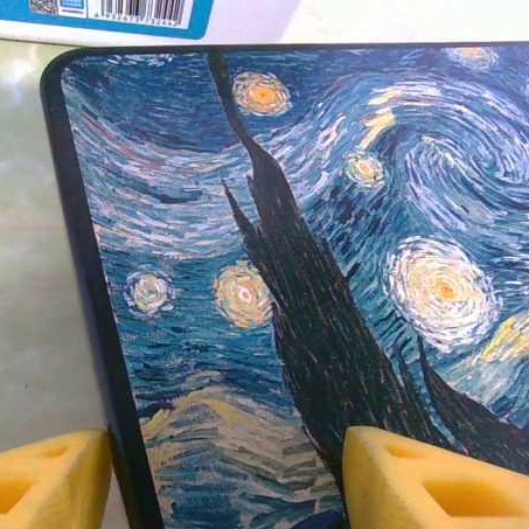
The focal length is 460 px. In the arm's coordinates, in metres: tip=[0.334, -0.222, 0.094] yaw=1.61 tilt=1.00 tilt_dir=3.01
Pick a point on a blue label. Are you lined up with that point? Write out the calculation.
Blue label: at (168, 18)
Spot straight below the gripper: (224, 423)
Offset right in the picture ≈ -0.017 m
Offset up in the picture ≈ 0.196 m
Picture right, in the arm's axes = (cos(yaw), sin(yaw)) = (cos(1.61), sin(1.61)) = (-0.039, 0.999)
Picture up, in the arm's axes = (-sin(yaw), cos(yaw)) = (-0.999, -0.039)
Move = offset right × picture right + offset up × picture up = -0.017 × (-0.039, 0.999) + 0.196 × (-0.999, -0.039) = (-0.195, -0.025) m
Target = tip + move = (0.334, -0.222) + (-0.195, -0.025) = (0.139, -0.247) m
Length of the move = √((-0.195)² + (-0.025)²) = 0.197 m
Lined up (within 0.02 m)? 0.197 ≥ 0.02, so no
